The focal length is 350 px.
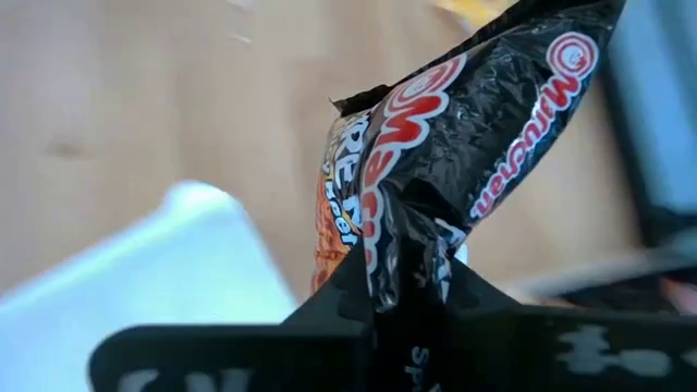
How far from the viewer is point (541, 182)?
314mm

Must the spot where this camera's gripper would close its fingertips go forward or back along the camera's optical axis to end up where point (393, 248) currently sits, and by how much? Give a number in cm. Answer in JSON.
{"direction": "back", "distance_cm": 5.0}

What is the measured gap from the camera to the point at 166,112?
29.0 cm

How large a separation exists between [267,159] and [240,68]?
8.3cm

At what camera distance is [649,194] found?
31.2 cm

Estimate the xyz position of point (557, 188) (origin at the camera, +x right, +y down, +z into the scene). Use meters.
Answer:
(0.185, -0.007, 0.314)

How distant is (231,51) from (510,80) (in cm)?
29.3

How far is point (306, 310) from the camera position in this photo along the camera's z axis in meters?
0.062

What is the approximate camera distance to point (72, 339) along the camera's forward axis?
0.259m

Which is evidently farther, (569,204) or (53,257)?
(569,204)

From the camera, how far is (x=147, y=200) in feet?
0.914

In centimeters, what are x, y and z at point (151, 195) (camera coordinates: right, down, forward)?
(-15.6, -0.1, 28.0)

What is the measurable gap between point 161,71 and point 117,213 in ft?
0.401

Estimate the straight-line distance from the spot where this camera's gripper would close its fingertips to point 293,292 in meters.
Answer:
0.188

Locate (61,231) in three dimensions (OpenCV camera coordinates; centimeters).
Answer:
(-22.0, 2.7, 26.9)

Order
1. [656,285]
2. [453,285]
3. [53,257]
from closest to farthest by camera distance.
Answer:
[453,285] < [53,257] < [656,285]

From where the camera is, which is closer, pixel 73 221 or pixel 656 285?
pixel 73 221

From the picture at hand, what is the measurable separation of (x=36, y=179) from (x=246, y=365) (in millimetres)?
332

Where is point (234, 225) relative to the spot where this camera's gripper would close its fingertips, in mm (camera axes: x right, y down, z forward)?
(-101, 5, 173)

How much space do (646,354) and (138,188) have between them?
0.314 metres

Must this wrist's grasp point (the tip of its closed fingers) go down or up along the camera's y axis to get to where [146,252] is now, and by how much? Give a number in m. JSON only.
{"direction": "down", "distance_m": 0.024}

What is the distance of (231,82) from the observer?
11.76 inches

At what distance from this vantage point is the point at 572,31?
0.061m

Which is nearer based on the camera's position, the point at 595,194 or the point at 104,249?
the point at 104,249

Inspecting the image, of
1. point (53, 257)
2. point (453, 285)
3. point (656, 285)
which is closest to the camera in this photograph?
point (453, 285)

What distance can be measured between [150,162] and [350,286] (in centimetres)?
26.9

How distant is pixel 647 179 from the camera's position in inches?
12.34
